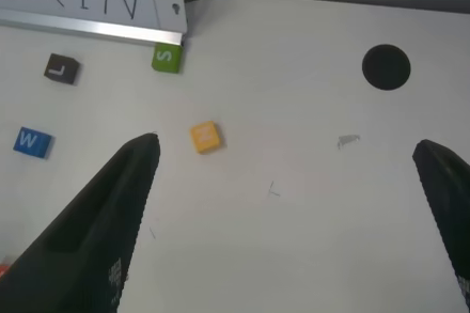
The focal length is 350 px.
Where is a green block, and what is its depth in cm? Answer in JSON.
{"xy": [168, 51], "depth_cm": 41.4}
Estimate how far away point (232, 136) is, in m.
0.415
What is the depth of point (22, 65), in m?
0.433
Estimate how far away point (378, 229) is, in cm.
39.6
